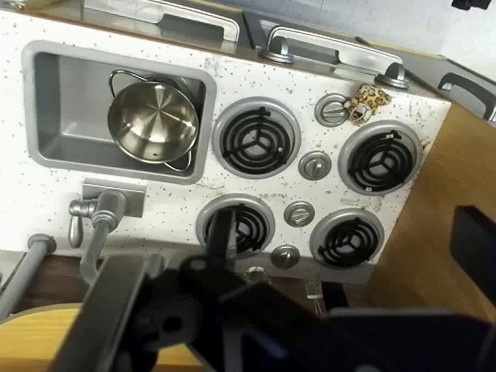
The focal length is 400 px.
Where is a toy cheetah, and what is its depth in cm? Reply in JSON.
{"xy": [371, 96], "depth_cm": 57.8}
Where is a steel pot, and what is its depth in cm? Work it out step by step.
Location: (153, 123)
Endpoints: (108, 116), (197, 129)
Apparent size = √((197 - 108)² + (129 - 116)²) = 90 px
True size ≈ 12.7 cm
Distance from the camera = focal length · true size / apparent size = 400 · 12.7 / 90 = 56.4 cm
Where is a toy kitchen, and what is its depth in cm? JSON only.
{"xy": [456, 170], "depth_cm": 58.4}
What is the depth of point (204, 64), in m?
0.539
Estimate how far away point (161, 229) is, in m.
0.668
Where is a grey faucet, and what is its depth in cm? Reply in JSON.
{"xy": [104, 219], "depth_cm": 56.7}
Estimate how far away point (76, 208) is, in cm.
59.2
